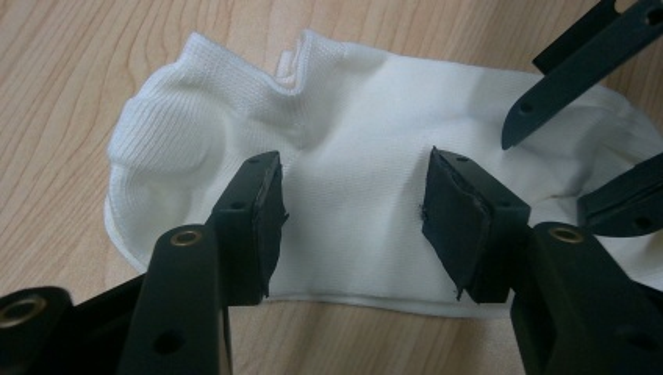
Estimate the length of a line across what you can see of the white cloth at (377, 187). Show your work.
Physical span ≈ 8.0 cm
Edge pixels: (355, 304), (403, 57)
Apparent span = √((403 − 355)² + (304 − 57)²) = 252 px
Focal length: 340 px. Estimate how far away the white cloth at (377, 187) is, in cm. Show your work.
Distance = focal length × physical span ÷ apparent span = 340 × 8.0 ÷ 252 = 10.8 cm
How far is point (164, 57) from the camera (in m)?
0.133
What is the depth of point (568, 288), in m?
0.052
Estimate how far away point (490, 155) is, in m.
0.096
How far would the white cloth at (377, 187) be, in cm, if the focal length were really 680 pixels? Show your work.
Distance = focal length × physical span ÷ apparent span = 680 × 8.0 ÷ 252 = 21.6 cm
